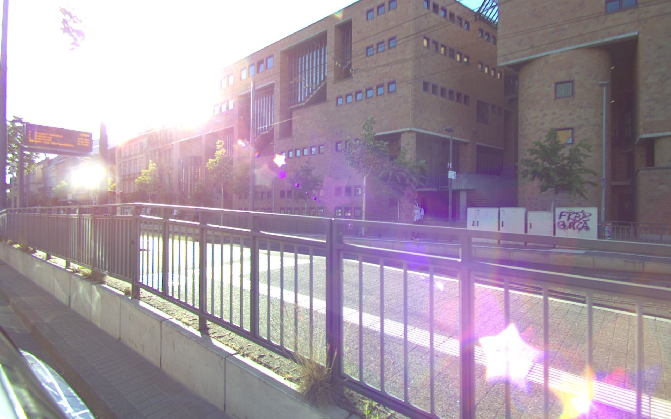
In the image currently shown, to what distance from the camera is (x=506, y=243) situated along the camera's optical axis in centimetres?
1291

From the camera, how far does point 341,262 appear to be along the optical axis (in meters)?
9.95

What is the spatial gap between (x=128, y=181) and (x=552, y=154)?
244 feet

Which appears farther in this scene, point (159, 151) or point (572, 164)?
point (159, 151)

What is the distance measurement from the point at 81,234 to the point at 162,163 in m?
61.7

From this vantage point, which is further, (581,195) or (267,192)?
(267,192)

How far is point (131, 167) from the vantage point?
70683 millimetres

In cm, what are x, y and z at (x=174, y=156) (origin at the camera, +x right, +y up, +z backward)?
(-2591, 830, -5795)

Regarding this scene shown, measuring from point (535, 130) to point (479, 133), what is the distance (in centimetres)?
915

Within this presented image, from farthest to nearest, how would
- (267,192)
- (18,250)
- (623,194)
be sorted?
(267,192)
(623,194)
(18,250)

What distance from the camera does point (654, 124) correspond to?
2192 centimetres

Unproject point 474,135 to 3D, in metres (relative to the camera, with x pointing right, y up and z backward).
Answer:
(14.30, 7.05, -34.61)

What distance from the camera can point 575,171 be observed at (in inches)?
793

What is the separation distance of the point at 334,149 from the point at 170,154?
37.3 metres

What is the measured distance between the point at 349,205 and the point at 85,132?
24618 mm

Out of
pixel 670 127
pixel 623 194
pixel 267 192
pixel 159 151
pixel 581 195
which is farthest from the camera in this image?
pixel 159 151

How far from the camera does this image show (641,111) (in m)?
22.3

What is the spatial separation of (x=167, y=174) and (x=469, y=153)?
48160 millimetres

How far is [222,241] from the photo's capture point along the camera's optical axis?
17.8 meters

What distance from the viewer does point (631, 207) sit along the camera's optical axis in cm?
2783

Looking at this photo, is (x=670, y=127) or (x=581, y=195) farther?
(x=670, y=127)

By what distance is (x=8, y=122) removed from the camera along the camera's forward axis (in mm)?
13822

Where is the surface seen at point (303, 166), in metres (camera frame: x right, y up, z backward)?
(-2.90, 4.40, -37.77)
